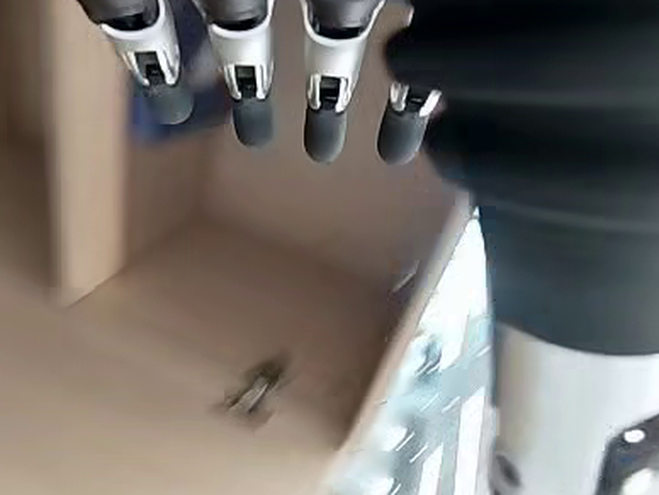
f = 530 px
Out of the spot at pixel column 372, row 179 and the spot at pixel column 569, row 449, which is closer in?
A. the spot at pixel column 372, row 179
B. the spot at pixel column 569, row 449
=> B. the spot at pixel column 569, row 449
depth from camera for the spot at pixel column 228, row 443
A. 532 millimeters
B. 278 millimeters
=> A. 532 millimeters
What's farther from the viewpoint: the spot at pixel column 496, row 344 or the spot at pixel column 238, row 11?
A. the spot at pixel column 496, row 344
B. the spot at pixel column 238, row 11
=> B. the spot at pixel column 238, row 11
Give me the range from the camera to the spot at pixel column 396, row 182.
A. 727 millimeters
B. 1550 millimeters
=> A. 727 millimeters
Checking: how far is the spot at pixel column 518, row 264 from my camera right now?
A. 46 millimeters
B. 67 millimeters
=> B. 67 millimeters
how far is the spot at pixel column 496, row 344 from the spot at pixel column 569, row 449 in real life
A. 39 millimeters
B. 22 millimeters
=> B. 22 millimeters
How far apart, point to point, are the spot at pixel column 238, row 11 and the spot at pixel column 372, row 179?
A. 601 millimeters
B. 301 millimeters
=> A. 601 millimeters
Measure how far the spot at pixel column 518, row 264 and the spot at pixel column 396, row 182 are from each other.
A. 1317 millimeters
B. 669 millimeters
C. 2590 millimeters
=> B. 669 millimeters
